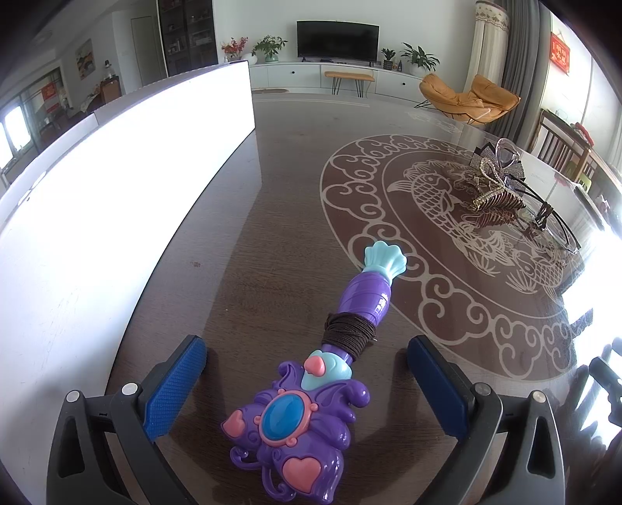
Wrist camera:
Operator: How much extra distance from the camera does point 267,161 have compared with point 244,451?
1) 149 mm
2) 277 mm
Robot: 1)
Operator: Give me the range from the camera to point 213,235.
1) 349 mm
2) 168 mm
Robot: 2)
Operator: I need to know which is nearer the camera, point 369,367 or point 253,204.
1) point 253,204
2) point 369,367
Robot: 2)
Operator: How much distance separates the camera from point 222,228?
1) 101 mm
2) 172 mm
3) 59 mm
Robot: 2)
Operator: Let me know the depth of point 484,358.
1) 231 mm
2) 108 mm
Robot: 2)
